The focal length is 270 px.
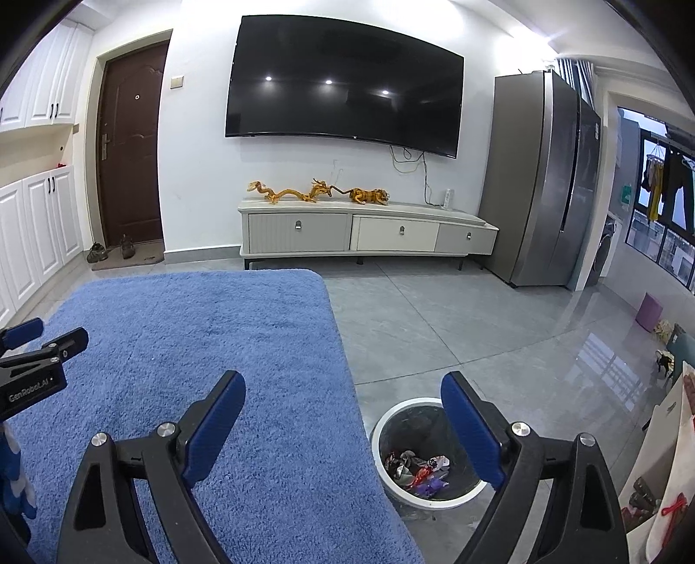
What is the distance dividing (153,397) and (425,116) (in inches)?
76.16

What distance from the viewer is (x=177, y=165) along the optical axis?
4.096 feet

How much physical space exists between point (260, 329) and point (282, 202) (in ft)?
4.130

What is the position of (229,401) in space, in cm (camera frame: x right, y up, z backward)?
(-4.4, -3.8, -9.1)

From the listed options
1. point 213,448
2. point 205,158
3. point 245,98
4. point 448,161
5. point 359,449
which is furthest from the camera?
point 448,161

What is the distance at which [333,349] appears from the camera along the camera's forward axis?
329 millimetres

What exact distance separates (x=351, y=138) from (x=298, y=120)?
341 mm

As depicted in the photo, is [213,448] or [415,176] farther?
[415,176]

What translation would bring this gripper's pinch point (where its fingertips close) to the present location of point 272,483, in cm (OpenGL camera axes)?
(-5.9, -11.2, -4.7)

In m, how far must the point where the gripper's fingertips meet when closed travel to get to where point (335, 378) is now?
0.166

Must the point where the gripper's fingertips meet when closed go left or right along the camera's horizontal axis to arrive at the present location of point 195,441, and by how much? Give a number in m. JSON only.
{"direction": "left", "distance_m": 0.046}

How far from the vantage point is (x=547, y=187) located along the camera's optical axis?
51.23 inches

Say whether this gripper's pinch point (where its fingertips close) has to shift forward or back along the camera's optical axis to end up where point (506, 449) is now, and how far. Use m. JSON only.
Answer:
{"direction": "back", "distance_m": 0.068}

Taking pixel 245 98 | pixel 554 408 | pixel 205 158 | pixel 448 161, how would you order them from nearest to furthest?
pixel 554 408, pixel 245 98, pixel 205 158, pixel 448 161

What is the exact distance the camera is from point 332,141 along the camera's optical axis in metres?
1.444

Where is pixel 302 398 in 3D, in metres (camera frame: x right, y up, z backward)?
(-0.043, -0.099, -0.259)

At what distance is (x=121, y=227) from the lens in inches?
68.01

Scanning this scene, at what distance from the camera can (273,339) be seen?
333mm

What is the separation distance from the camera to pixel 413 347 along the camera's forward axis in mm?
1092

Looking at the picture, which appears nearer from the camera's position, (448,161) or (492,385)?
(492,385)

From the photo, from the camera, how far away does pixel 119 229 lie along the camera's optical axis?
172.9cm

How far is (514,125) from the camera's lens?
4.453ft

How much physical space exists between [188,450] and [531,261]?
2148mm

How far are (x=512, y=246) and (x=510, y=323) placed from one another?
706mm

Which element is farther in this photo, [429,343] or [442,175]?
[442,175]

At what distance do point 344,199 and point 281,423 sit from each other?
1.540 meters

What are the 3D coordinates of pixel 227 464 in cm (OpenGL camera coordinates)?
(-10.0, -14.0, -18.4)
